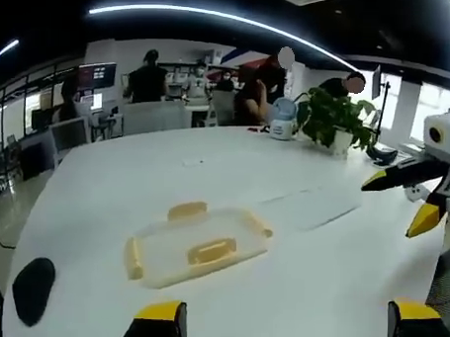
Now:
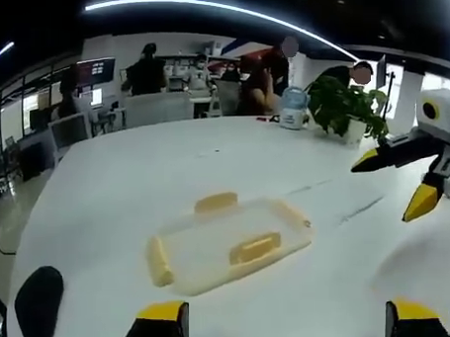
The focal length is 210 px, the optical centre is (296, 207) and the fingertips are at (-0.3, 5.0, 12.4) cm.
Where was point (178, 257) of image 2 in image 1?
[150, 256]
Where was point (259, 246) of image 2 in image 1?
[213, 250]
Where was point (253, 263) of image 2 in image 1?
[210, 264]
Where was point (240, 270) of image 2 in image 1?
[200, 269]
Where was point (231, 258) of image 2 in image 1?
[190, 258]
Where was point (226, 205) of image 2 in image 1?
[196, 212]
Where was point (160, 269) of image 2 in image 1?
[133, 265]
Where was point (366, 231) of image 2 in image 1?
[330, 241]
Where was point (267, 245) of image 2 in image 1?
[222, 249]
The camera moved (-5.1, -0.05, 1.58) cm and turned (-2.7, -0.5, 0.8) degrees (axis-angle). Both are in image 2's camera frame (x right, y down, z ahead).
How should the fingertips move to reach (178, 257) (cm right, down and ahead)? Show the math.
Match in image 1: (150, 256)
Lens distortion: too large to triangulate
Depth ≈ 19.9 cm
Right of the camera ≈ -12.8 cm
Down from the camera ≈ 5.5 cm
From the fingertips = (right, down, depth) − fingertips = (-12.8, 5.5, 19.9) − (-0.3, 5.0, 12.4) = (-12.5, 0.5, 7.5) cm
Between the fingers? no
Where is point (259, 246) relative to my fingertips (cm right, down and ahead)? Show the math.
Match in image 1: (213, 250)
Lens distortion: too large to triangulate
Depth ≈ 20.0 cm
Right of the camera = (x − centre x) × depth / focal length = (259 − 296) × 20.0 / 210 = -3.5 cm
Down from the camera = (y − centre y) × depth / focal length = (246 − 207) × 20.0 / 210 = 3.7 cm
From the fingertips = (right, down, depth) − fingertips = (-3.5, 3.7, 20.0) − (-0.3, 5.0, 12.4) = (-3.2, -1.3, 7.6) cm
Between the fingers? no
